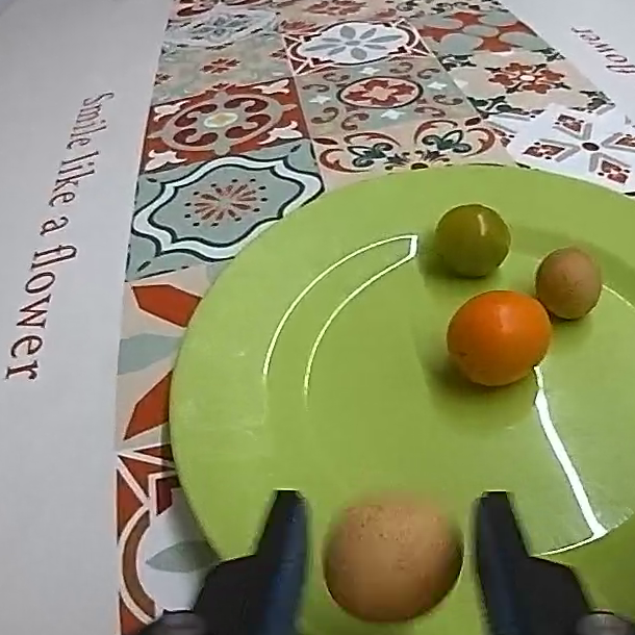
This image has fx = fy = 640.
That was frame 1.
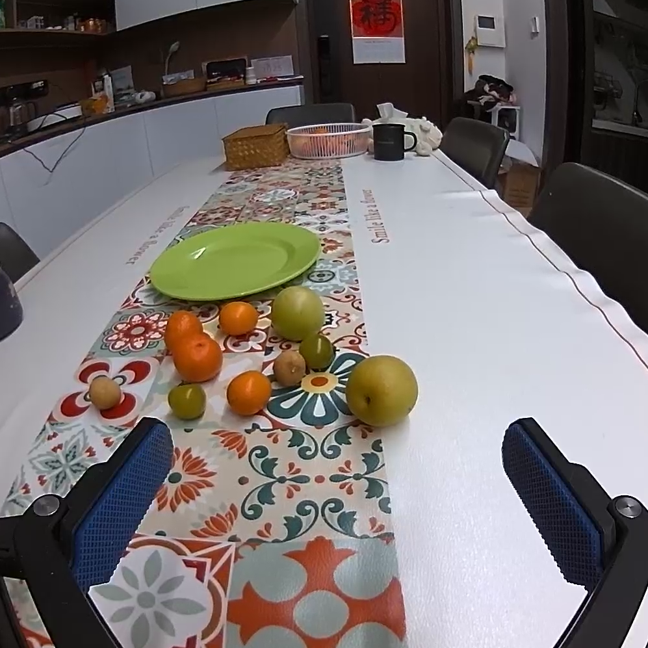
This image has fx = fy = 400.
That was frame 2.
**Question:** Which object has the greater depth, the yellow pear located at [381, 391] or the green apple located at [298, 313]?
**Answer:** The green apple.

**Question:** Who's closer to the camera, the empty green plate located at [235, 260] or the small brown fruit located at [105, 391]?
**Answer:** The small brown fruit.

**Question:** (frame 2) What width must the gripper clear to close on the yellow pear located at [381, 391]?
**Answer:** 49 mm.

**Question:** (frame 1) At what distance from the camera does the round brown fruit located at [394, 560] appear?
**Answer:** 105 mm.

